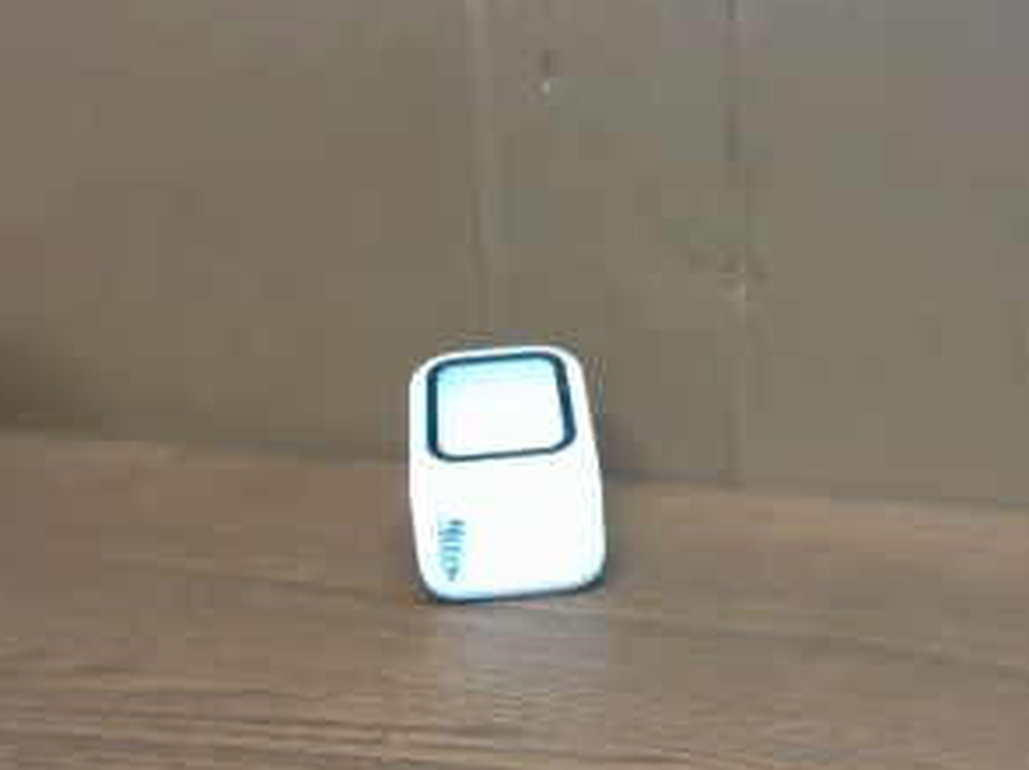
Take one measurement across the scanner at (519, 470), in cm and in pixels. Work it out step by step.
Real size ≈ 9.1 cm
Opposite edges: (406, 482), (601, 463)
Size in the image = sqrt((601 - 406)^2 + (482 - 463)^2) = 196 px
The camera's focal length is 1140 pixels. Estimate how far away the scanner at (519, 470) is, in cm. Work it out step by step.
Depth = focal length * real size / size in the image = 1140 * 9.1 / 196 = 52.9 cm
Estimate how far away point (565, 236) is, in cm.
62.6
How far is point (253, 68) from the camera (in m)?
0.659
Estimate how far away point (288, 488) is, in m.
0.700
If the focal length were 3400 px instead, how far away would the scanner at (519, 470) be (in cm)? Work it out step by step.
Depth = focal length * real size / size in the image = 3400 * 9.1 / 196 = 157.9 cm
